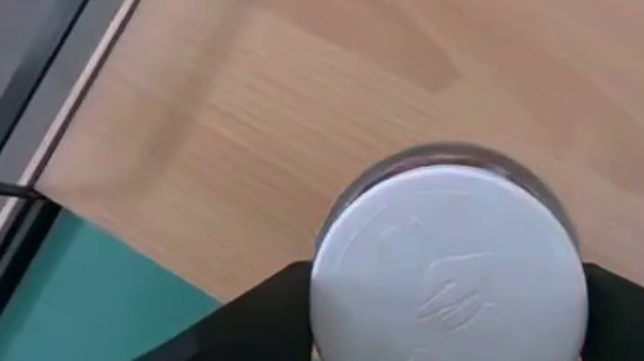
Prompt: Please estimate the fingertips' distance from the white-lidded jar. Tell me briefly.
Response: Around 16 millimeters to the white-lidded jar.

